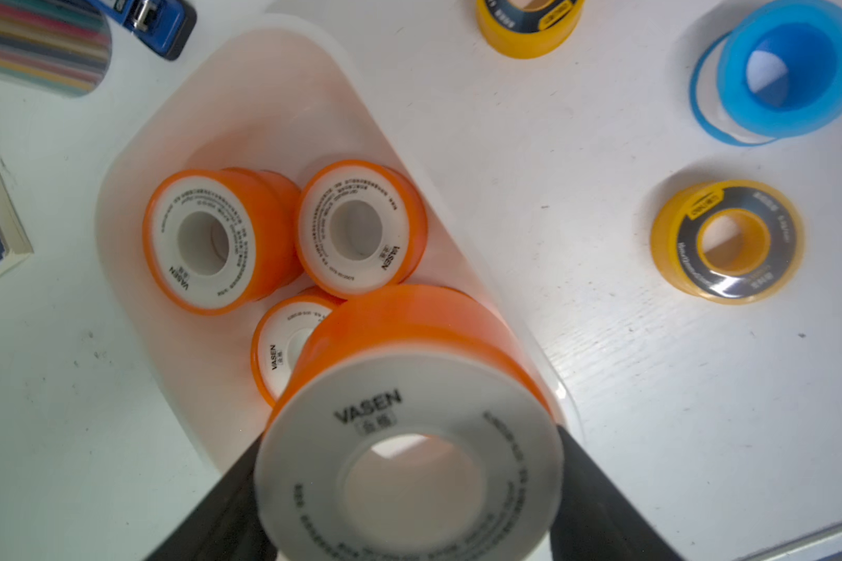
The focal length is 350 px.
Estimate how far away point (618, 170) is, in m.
0.18
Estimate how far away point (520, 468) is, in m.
0.07
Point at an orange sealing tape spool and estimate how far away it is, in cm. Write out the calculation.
Location: (217, 223)
Edge pixels: (143, 245), (293, 238)
Apparent span = sqrt((293 - 143)^2 + (245 - 238)^2) = 150 px
Real span ≈ 7.6 cm
Depth = focal length * real span / apparent span = 350 * 7.6 / 150 = 17.7 cm
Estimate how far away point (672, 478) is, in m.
0.19
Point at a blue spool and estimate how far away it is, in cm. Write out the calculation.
Location: (801, 43)
Edge pixels: (740, 24), (819, 127)
Apparent span = sqrt((819 - 740)^2 + (127 - 24)^2) = 130 px
Real span ≈ 5.2 cm
Depth = focal length * real span / apparent span = 350 * 5.2 / 130 = 14.0 cm
